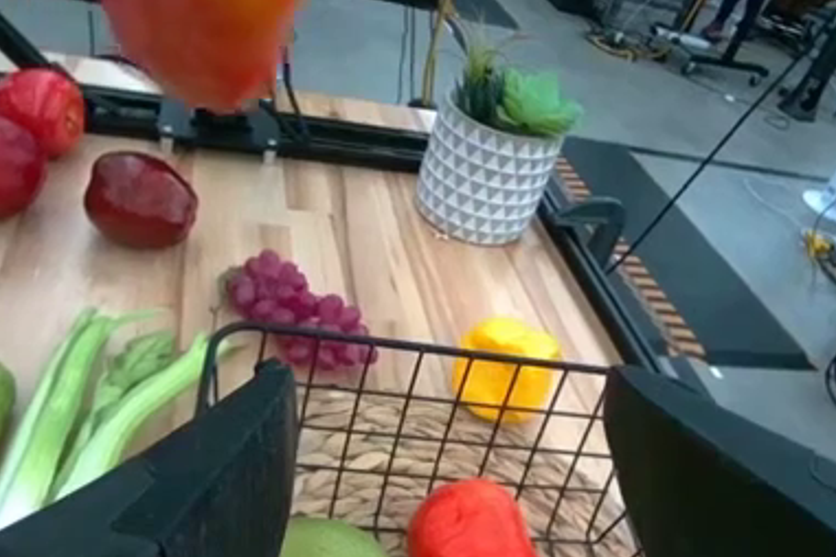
The red pepper: still ahead of the fingertips after they advance 300 millimetres in the direction they face? -> no
Tell me the sideways distance I'd have to cover to line up with the red pepper. Give it in millimeters. -> 29 to the right
Hand frame: the red pepper's up/down offset from the tool axis? Give it in millimeters. -> 207 down
